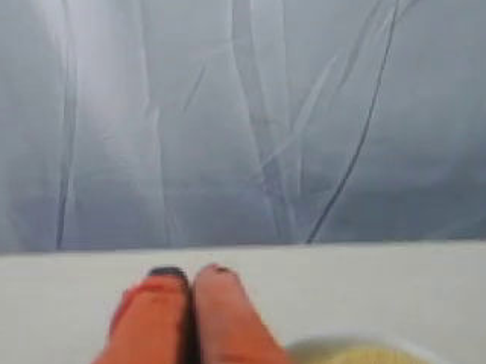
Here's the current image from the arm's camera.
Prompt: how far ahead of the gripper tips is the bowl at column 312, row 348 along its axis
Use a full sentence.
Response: In the gripper's forward direction, the gap from the tips to the bowl at column 312, row 348 measures 11.0 in.

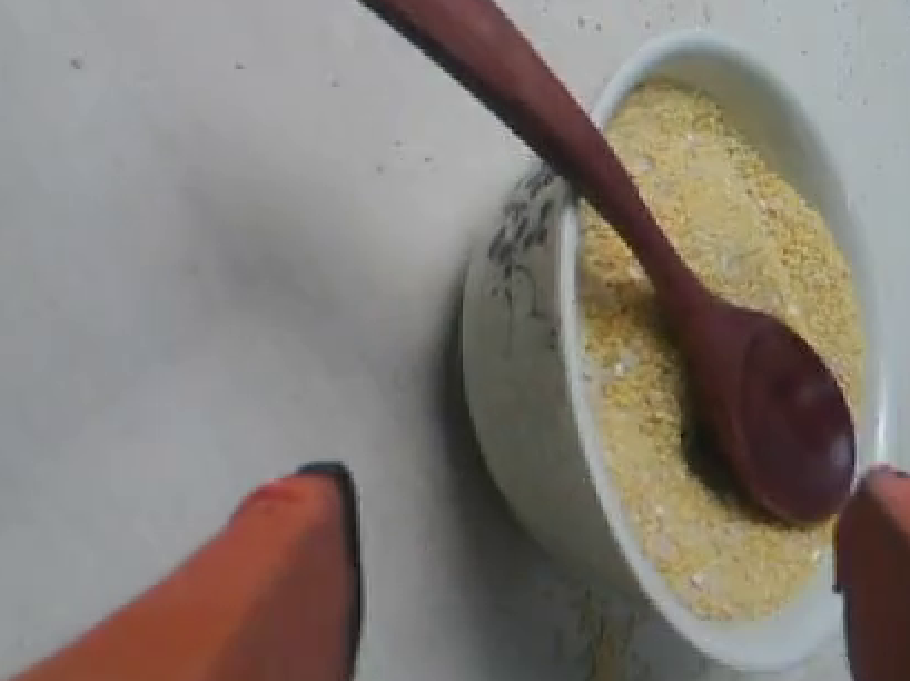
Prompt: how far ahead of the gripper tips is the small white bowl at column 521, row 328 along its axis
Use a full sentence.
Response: In the gripper's forward direction, the gap from the tips to the small white bowl at column 521, row 328 measures 2.7 in.

